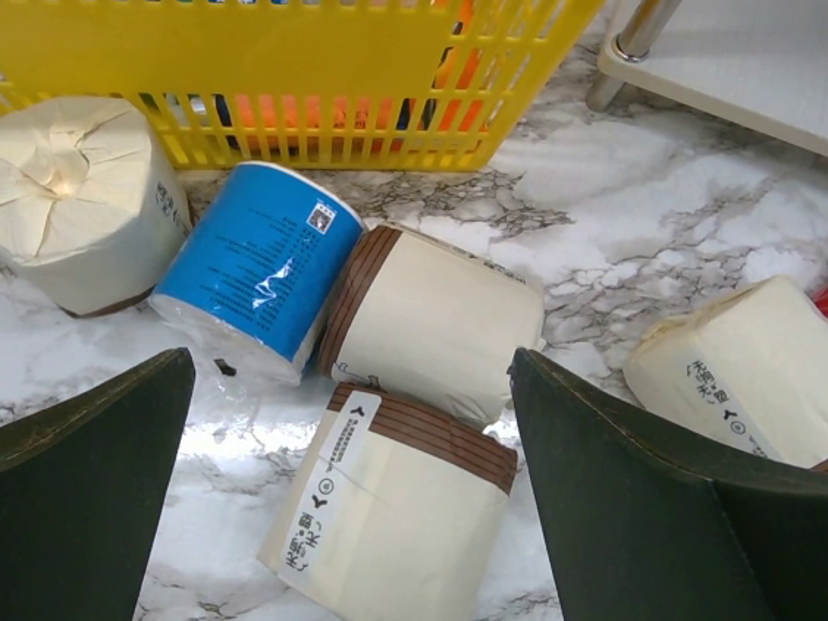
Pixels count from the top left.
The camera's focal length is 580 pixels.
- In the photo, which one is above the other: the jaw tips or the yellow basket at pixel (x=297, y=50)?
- The yellow basket at pixel (x=297, y=50).
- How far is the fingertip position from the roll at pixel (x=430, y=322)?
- 16.9 cm.
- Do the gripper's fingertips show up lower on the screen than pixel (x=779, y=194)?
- Yes.
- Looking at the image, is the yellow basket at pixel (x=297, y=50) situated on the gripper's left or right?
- Left.
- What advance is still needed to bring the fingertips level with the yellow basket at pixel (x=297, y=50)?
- 22.5 cm.
